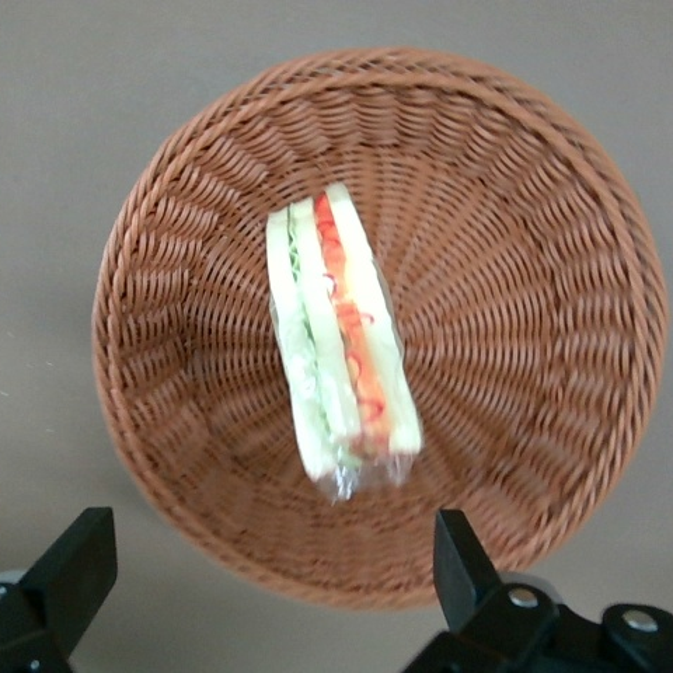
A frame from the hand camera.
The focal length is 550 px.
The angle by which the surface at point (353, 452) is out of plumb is 85 degrees.
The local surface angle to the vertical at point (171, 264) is 24 degrees.
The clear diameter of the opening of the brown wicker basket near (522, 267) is 10.7 inches.
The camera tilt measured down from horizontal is 80 degrees.
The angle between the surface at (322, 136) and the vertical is 33 degrees.
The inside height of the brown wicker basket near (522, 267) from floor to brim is 1.7 inches.
